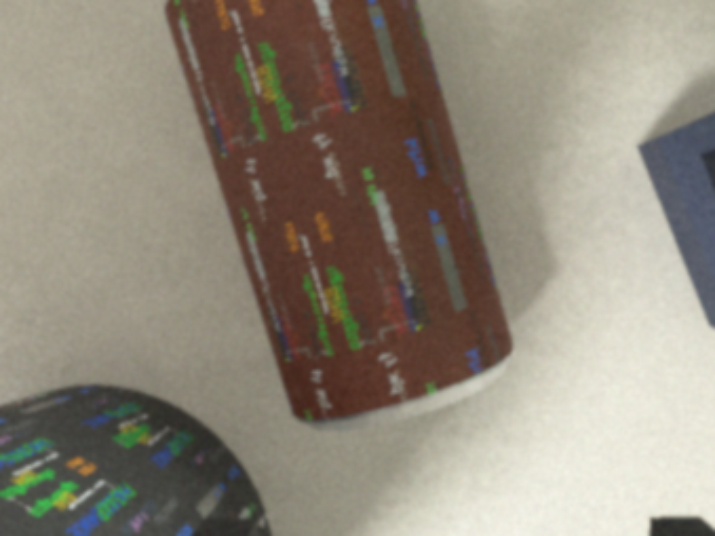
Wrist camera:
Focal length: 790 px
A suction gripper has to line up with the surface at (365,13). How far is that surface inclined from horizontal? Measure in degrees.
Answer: about 41°
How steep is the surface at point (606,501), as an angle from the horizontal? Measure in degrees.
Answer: about 0°
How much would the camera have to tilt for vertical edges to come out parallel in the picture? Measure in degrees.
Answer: about 79°
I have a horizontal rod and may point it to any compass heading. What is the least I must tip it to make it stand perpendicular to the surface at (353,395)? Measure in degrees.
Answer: about 77°
